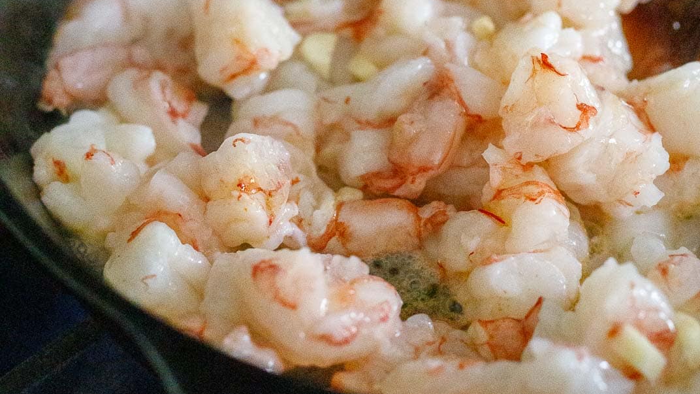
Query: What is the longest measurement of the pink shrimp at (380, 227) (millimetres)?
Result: It's 29 millimetres long.
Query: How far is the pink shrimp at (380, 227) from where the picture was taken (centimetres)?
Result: The depth is 31.4 centimetres.
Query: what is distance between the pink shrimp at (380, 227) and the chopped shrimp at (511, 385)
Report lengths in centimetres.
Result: Best guess: 5.5 centimetres.
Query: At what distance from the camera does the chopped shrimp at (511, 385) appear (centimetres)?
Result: Approximately 27.0 centimetres.
